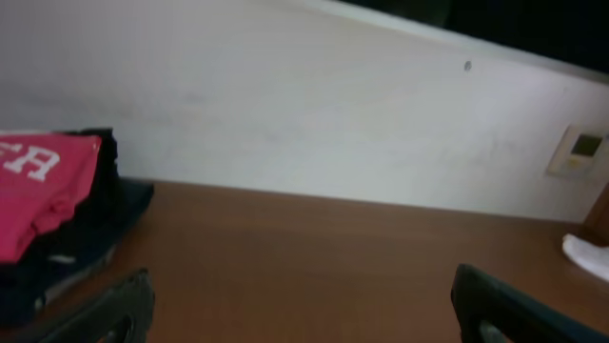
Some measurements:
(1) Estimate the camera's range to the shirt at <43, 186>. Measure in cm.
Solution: About 33.3 centimetres.
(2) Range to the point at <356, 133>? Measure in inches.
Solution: About 25.6 inches.
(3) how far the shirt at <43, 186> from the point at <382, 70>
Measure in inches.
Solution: About 22.1 inches.
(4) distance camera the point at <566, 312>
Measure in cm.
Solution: About 47.6 centimetres.
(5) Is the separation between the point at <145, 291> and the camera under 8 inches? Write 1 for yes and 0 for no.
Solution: 1
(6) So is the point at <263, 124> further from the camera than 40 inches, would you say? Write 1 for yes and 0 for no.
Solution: 0
